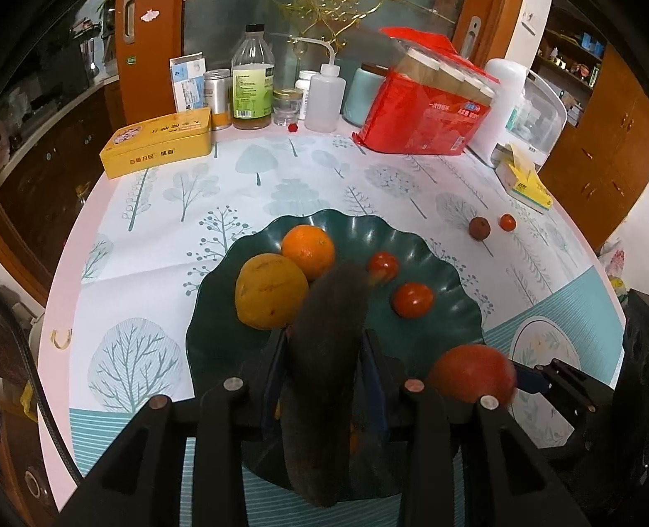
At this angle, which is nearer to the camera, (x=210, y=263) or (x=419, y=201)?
(x=210, y=263)

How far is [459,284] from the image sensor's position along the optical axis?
0.727ft

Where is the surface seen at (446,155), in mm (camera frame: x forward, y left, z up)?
(470, -262, 234)

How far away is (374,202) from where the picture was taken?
31.2cm

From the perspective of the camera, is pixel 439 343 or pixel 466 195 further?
pixel 466 195

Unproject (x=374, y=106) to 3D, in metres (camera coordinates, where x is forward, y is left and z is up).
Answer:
(0.346, -0.080, 0.251)

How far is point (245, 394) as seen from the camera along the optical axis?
0.071 metres

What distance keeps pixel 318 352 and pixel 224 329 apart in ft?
0.321

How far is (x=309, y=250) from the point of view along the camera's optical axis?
19.6 centimetres

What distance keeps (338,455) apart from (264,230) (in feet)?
0.607

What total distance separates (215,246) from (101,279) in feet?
0.440

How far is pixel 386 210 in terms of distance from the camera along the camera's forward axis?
1.009 feet

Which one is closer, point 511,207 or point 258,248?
point 258,248

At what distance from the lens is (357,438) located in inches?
5.82

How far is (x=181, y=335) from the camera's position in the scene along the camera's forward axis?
17.6 cm

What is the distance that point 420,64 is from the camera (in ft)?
0.856

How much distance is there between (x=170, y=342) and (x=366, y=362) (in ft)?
0.522

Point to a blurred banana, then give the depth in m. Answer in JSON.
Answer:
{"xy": [326, 357], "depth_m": 0.101}

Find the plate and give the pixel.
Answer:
(438, 257)
